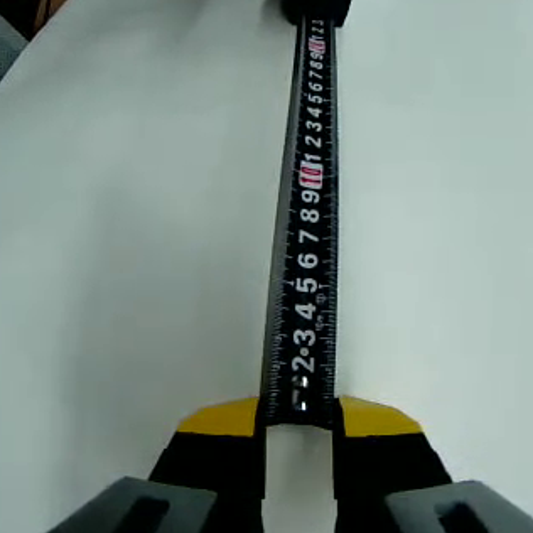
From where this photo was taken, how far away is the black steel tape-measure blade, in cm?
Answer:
12.2
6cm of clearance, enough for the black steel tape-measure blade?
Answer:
Yes
